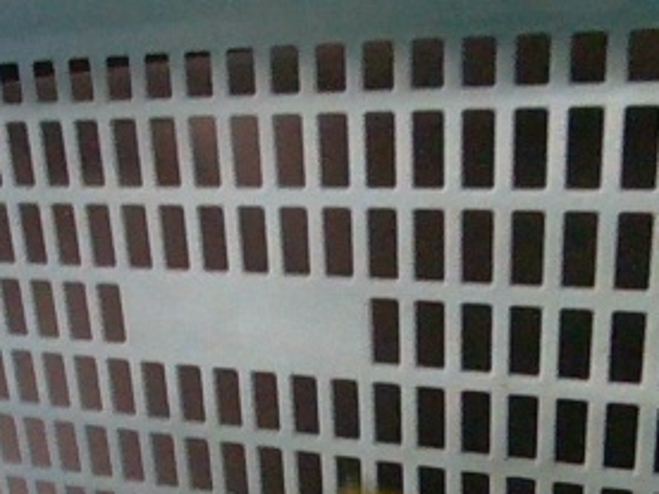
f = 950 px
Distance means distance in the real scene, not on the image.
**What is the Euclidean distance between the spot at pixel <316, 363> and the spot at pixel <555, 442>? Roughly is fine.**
3 in

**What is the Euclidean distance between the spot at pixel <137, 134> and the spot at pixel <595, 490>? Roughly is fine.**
7 in

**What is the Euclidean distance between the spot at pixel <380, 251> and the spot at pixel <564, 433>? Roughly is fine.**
3 in

